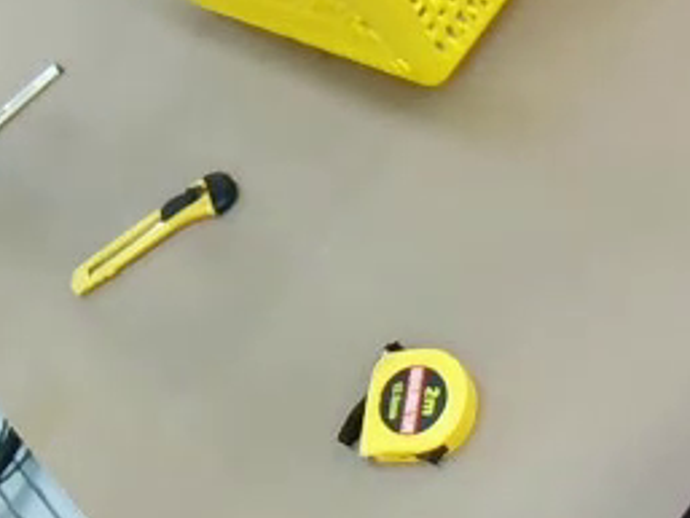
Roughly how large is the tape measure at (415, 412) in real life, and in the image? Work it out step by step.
Physical size: about 6.4 cm
Edge pixels: (389, 461), (448, 352)
Apparent size = sqrt((448 - 389)^2 + (461 - 352)^2) = 124 px
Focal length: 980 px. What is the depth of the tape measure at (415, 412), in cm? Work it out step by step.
Depth = focal length * physical size / apparent size = 980 * 6.4 / 124 = 50.6 cm
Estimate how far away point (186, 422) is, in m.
0.604
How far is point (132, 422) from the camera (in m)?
0.625
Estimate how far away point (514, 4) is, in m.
0.619
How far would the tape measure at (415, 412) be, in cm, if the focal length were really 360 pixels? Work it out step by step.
Depth = focal length * physical size / apparent size = 360 * 6.4 / 124 = 18.6 cm
